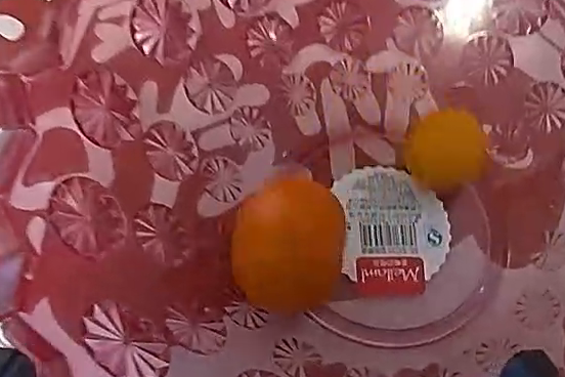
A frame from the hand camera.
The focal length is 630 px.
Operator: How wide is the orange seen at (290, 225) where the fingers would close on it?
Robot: 3.7 cm
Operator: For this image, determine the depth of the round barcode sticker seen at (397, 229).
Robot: 24.3 cm
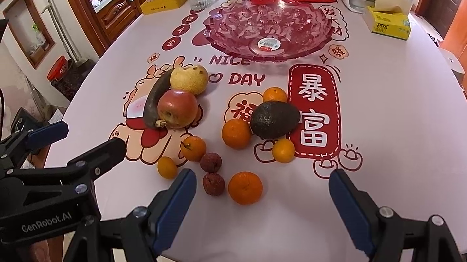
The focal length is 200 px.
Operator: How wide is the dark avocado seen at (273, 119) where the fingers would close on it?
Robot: 7.5 cm
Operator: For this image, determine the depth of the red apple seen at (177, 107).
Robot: 29.3 cm
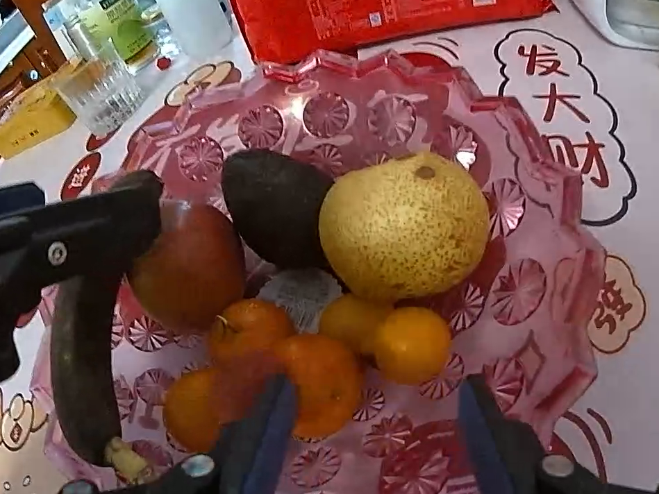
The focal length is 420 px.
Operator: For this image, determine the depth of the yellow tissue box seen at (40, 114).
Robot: 39.0 cm
